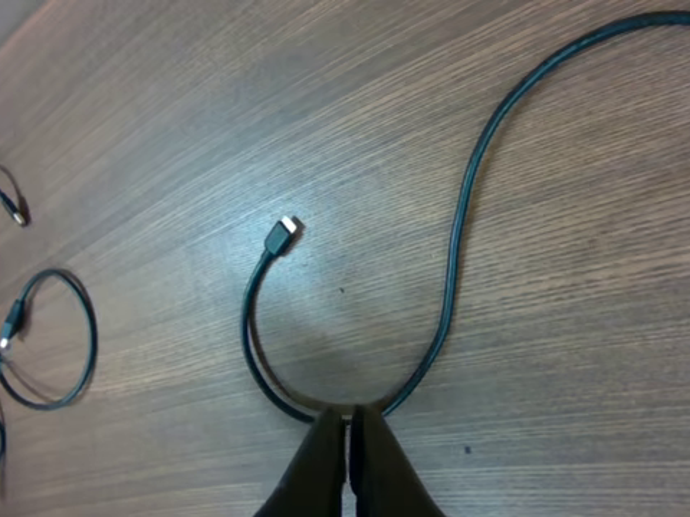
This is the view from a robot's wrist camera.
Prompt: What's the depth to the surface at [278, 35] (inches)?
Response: 12.4 inches.

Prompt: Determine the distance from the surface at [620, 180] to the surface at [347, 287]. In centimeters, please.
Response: 16.0 centimeters.

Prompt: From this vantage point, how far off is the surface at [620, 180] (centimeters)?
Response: 21.8 centimeters.

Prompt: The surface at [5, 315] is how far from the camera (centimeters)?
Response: 50.5 centimeters.

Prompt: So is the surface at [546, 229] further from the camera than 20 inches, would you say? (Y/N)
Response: N.

